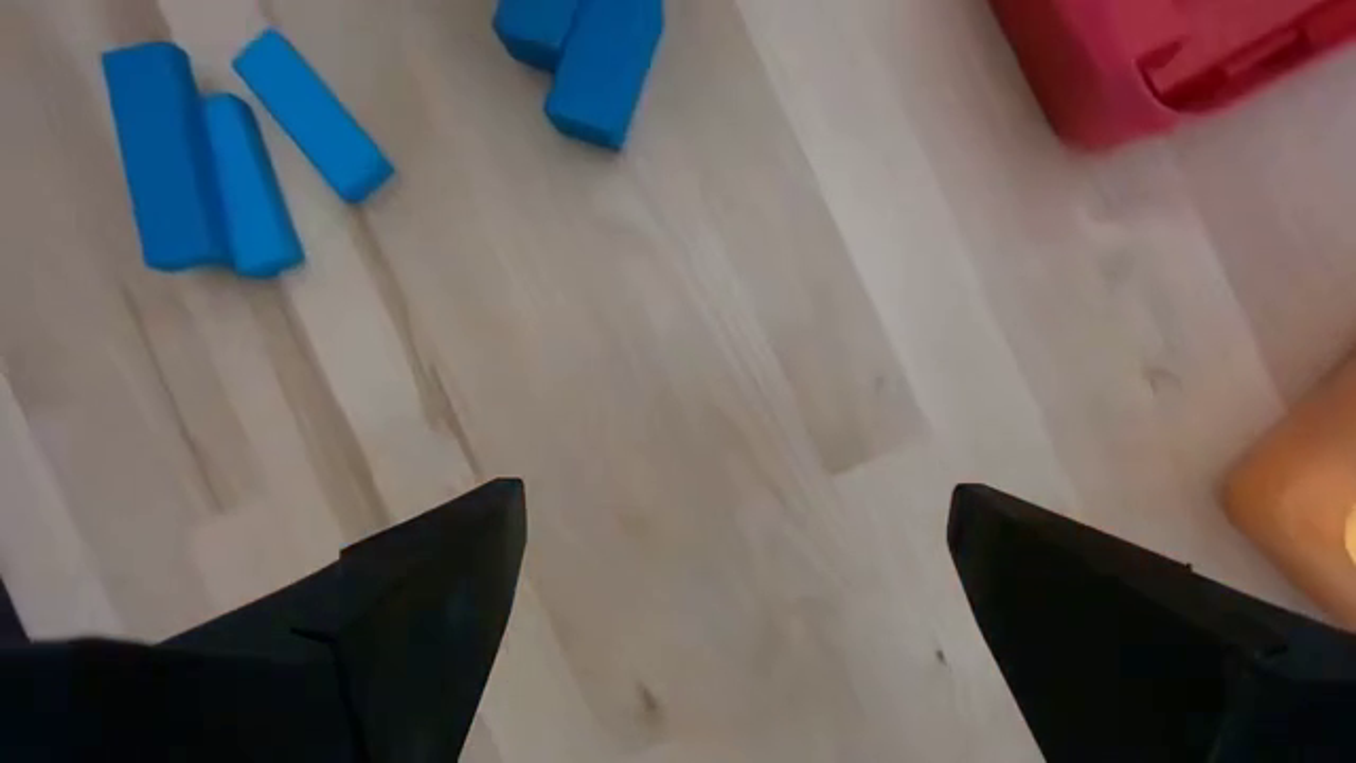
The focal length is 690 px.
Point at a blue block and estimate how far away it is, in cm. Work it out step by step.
Location: (293, 94)
Edges: (251, 42), (373, 189)
Apparent span = √((373 - 251)² + (189 - 42)²) = 191 px
Real span ≈ 7.9 cm
Distance = focal length · real span / apparent span = 690 · 7.9 / 191 = 28.5 cm
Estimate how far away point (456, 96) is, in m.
0.303
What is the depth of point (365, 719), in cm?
6.1
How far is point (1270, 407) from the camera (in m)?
0.290
